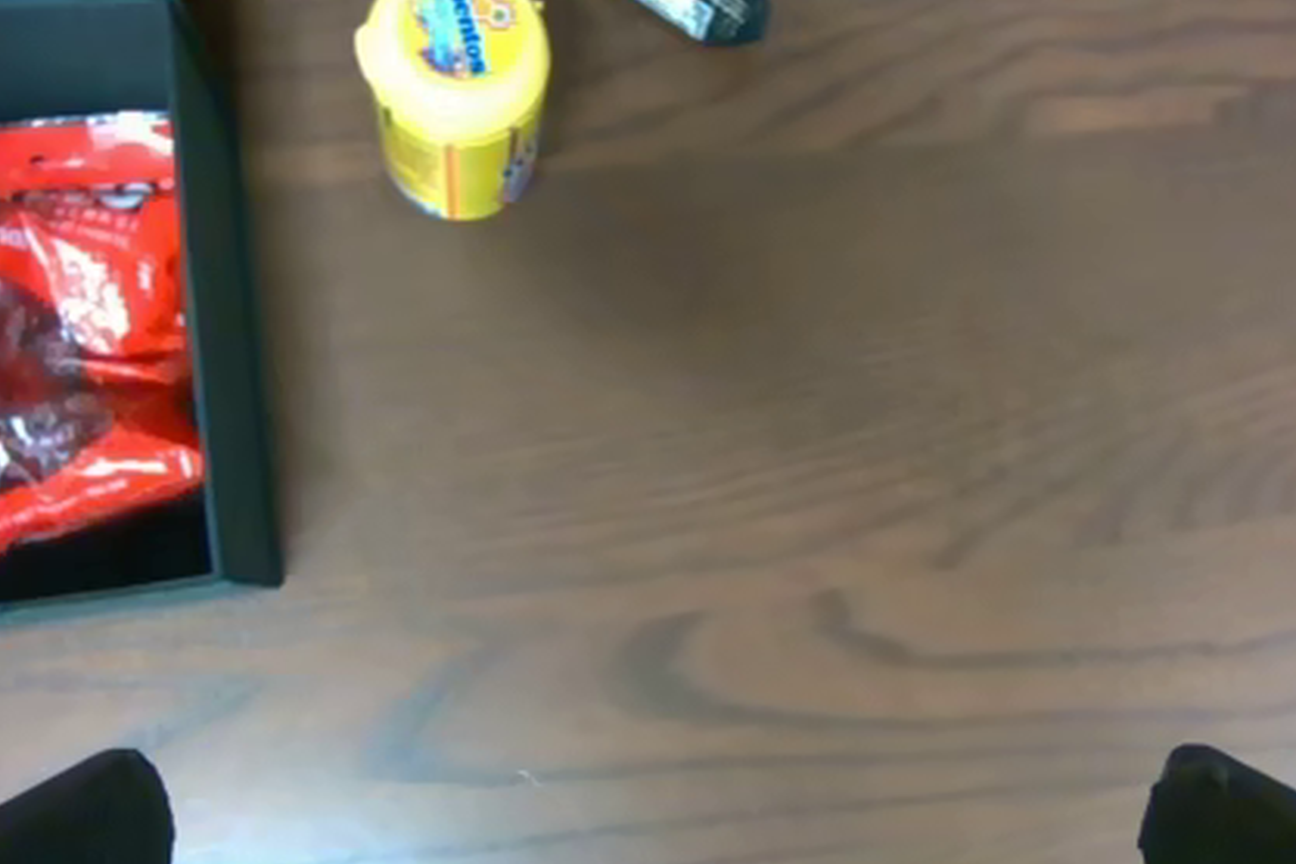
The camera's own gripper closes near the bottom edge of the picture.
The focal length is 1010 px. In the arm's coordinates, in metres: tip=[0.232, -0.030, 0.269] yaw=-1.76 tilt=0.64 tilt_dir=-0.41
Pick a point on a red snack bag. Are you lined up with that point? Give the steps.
Red snack bag: at (32, 228)
Spot straight below the gripper: (522, 699)
Offset right in the picture ≈ -0.164 m
Offset up in the picture ≈ 0.147 m
Picture right, in the arm's axes = (cos(yaw), sin(yaw)) = (cos(-1.76), sin(-1.76)) = (-0.188, -0.982)
Picture up, in the arm's axes = (-sin(yaw), cos(yaw)) = (0.982, -0.188)
Move = offset right × picture right + offset up × picture up = -0.164 × (-0.188, -0.982) + 0.147 × (0.982, -0.188) = (0.175, 0.133) m
Goal = tip + move = (0.232, -0.030) + (0.175, 0.133) = (0.407, 0.103) m
Length of the move = √(0.175² + 0.133²) = 0.220 m
Lined up (within 0.02 m)? 0.220 ≥ 0.02, so no
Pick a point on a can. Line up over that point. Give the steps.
Can: at (455, 32)
Spot straight below the gripper: (522, 699)
Offset right in the picture ≈ -0.032 m
Offset up in the picture ≈ 0.200 m
Picture right, in the arm's axes = (cos(yaw), sin(yaw)) = (cos(-1.76), sin(-1.76)) = (-0.188, -0.982)
Picture up, in the arm's axes = (-sin(yaw), cos(yaw)) = (0.982, -0.188)
Move = offset right × picture right + offset up × picture up = -0.032 × (-0.188, -0.982) + 0.200 × (0.982, -0.188) = (0.202, -0.006) m
Goal = tip + move = (0.232, -0.030) + (0.202, -0.006) = (0.434, -0.036) m
Length of the move = √(0.202² + (-0.006)²) = 0.202 m
Lined up before moving (within 0.02 m)? 0.202 ≥ 0.02, so no
